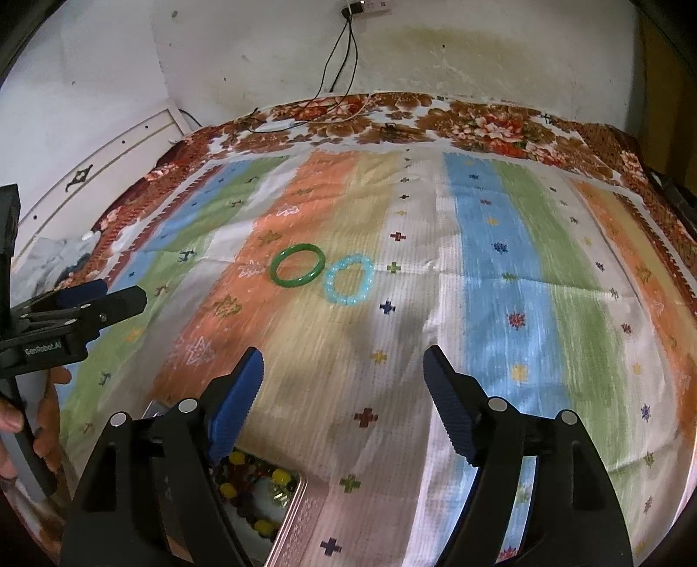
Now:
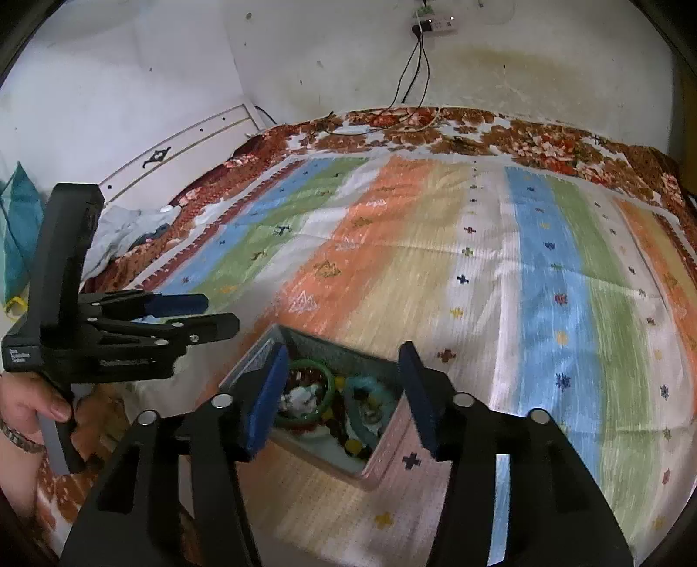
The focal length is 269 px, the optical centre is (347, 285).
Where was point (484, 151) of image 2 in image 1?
[419, 137]
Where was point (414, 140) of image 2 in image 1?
[341, 131]
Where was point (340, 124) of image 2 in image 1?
[264, 121]
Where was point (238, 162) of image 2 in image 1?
[159, 173]
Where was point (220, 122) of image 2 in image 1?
[143, 131]
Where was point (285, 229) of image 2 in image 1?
[190, 254]
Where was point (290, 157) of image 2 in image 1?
[209, 162]
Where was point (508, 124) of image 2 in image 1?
[447, 107]
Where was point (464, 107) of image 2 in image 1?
[398, 91]
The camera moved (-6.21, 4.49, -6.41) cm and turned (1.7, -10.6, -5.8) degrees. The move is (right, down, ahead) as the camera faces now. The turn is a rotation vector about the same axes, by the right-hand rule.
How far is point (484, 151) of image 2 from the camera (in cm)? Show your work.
Match in image 1: (419, 137)
Lens distortion: too large to triangulate
Depth: about 64.3 cm
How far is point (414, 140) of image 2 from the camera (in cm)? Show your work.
Match in image 1: (341, 131)
Lens distortion: too large to triangulate
Depth: about 77.1 cm
